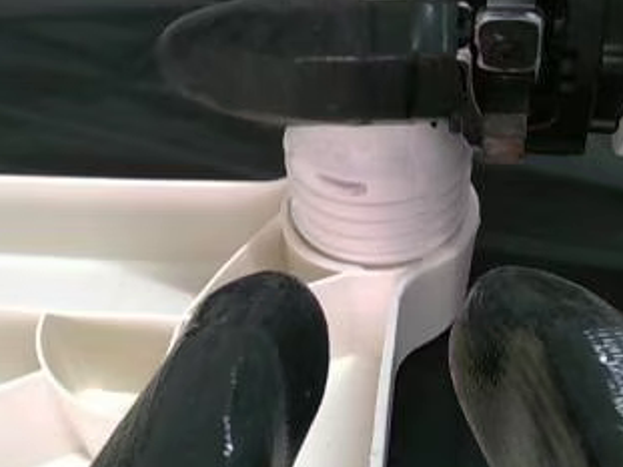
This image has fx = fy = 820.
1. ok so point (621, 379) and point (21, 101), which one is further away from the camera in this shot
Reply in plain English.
It's point (21, 101).
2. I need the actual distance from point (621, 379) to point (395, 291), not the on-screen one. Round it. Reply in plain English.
My estimate is 15cm.
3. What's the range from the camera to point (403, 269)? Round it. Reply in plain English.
Estimated at 22cm.
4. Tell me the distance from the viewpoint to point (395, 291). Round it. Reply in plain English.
Close to 22cm.
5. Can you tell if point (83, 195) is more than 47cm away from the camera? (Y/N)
N
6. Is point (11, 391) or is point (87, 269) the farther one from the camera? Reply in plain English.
Point (87, 269).
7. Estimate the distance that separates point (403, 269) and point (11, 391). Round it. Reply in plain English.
approx 10cm
